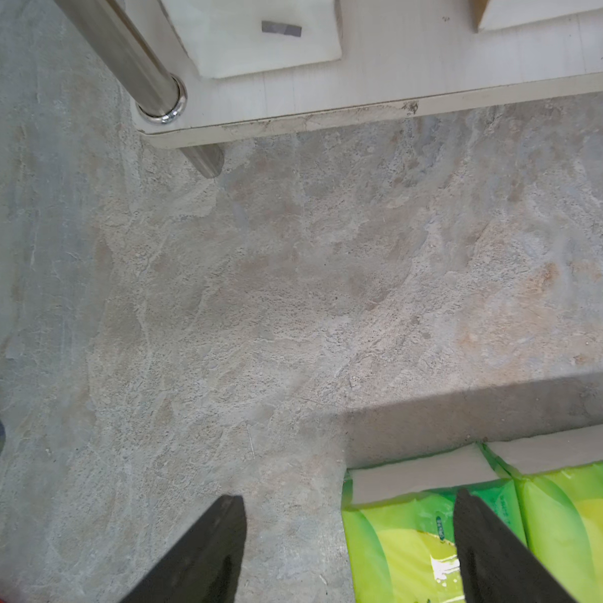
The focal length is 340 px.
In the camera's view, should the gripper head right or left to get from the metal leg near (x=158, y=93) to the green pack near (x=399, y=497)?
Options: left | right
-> right
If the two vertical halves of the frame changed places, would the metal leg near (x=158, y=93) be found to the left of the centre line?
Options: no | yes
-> no
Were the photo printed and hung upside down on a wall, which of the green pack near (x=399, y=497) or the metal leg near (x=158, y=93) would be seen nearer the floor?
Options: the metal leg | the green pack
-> the metal leg
